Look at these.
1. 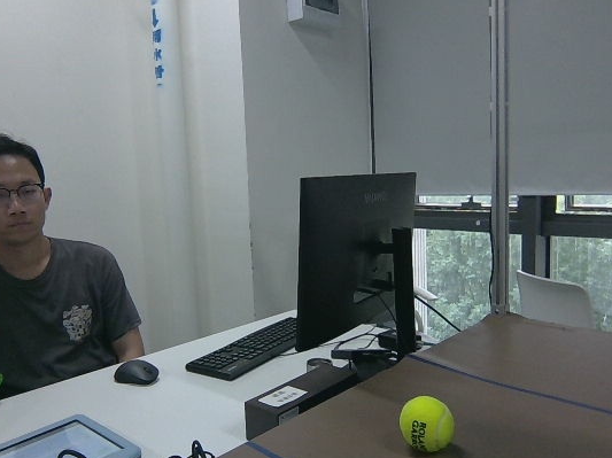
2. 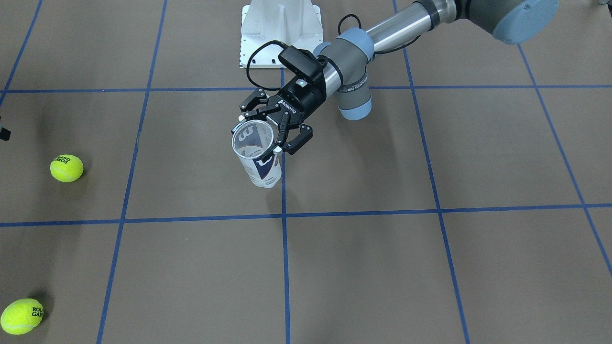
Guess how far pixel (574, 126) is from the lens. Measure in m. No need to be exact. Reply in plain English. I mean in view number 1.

Pixel (574, 126) has a depth from the camera of 2.3 meters.

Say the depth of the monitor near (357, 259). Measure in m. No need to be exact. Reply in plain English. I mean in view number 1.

The monitor near (357, 259) has a depth from the camera of 1.1 meters.

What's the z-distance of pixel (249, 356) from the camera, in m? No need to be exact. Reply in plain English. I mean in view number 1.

Measured from the camera, pixel (249, 356) is 1.3 meters away.

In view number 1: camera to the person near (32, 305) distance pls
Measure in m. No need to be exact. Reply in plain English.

The person near (32, 305) lies at roughly 1.3 meters from the camera.

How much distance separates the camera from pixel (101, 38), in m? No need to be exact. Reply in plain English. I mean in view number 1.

Judging by eye, pixel (101, 38) is 2.3 meters from the camera.

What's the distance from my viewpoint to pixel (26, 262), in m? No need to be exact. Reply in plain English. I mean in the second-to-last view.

The distance between the camera and pixel (26, 262) comes out to 1.3 meters.

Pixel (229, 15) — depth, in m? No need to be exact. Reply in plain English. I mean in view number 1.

The depth of pixel (229, 15) is 2.2 meters.

